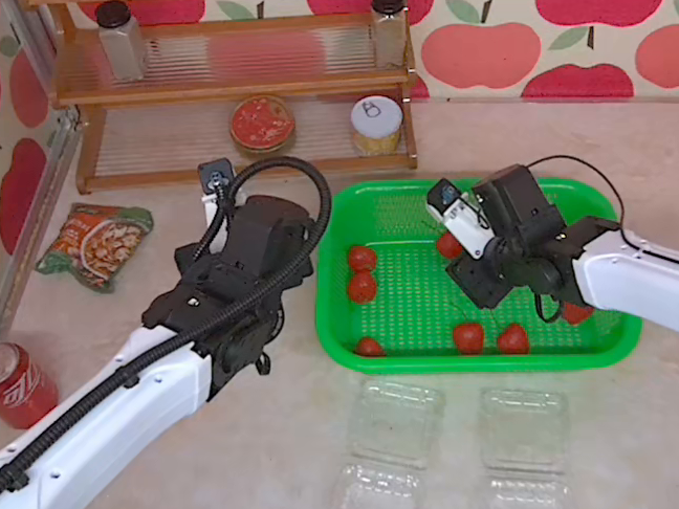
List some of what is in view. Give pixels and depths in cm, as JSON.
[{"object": "soup seasoning packet", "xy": [96, 243], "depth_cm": 104.2}, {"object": "red round tin", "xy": [260, 128], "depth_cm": 114.0}, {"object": "yellow pull-tab can", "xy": [377, 122], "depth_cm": 112.5}, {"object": "wooden three-tier shelf", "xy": [232, 56], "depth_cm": 118.4}]
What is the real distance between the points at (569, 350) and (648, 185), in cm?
31.0
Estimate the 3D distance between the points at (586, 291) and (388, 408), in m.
0.34
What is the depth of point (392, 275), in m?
1.03
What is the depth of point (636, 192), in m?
1.13
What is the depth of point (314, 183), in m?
0.68
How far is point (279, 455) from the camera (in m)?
0.88
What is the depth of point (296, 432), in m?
0.90
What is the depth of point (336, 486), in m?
0.84
